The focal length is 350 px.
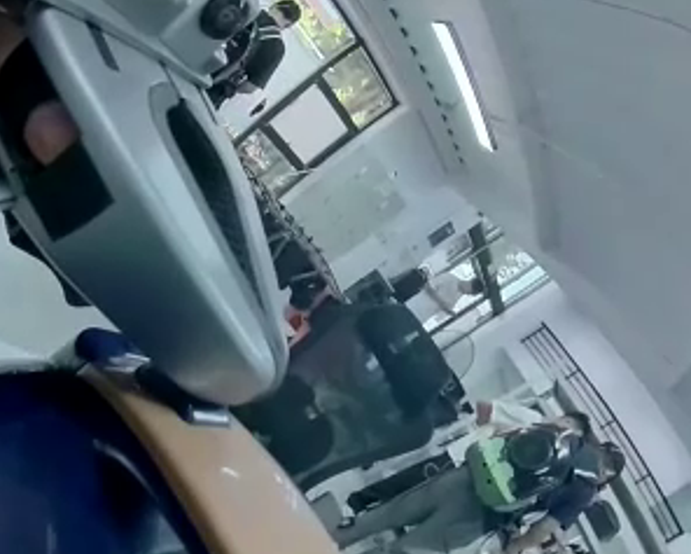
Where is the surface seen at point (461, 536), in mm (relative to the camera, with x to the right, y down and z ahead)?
(563, 1131, 1281)

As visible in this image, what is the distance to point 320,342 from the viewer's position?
1.119 meters

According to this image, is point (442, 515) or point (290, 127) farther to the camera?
point (290, 127)

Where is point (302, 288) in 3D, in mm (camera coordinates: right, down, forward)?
(-246, 62, 2033)

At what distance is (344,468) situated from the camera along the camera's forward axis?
3.062ft

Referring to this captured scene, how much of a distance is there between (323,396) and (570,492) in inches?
48.27

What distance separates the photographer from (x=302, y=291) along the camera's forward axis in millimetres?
2042

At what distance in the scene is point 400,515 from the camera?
4.818 ft

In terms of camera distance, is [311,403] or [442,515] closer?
[311,403]

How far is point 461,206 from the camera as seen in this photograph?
5081 mm

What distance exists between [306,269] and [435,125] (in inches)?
128.12

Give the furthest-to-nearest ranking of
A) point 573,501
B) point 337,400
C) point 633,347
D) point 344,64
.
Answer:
point 344,64, point 633,347, point 573,501, point 337,400

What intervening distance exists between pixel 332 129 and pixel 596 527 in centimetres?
463.3

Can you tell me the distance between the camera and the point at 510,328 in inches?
277.69

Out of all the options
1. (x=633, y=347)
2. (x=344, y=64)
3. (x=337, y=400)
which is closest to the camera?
(x=337, y=400)

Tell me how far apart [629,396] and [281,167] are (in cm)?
730.0

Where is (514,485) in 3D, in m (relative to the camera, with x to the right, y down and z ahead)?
(0.714, 0.795, 1.197)

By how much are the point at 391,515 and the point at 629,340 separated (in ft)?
8.796

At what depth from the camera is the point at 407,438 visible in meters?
0.934

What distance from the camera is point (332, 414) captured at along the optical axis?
1009 mm

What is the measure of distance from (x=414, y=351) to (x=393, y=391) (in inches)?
5.13

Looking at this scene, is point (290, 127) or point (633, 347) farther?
point (290, 127)

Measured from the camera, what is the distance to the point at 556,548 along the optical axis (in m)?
1.851
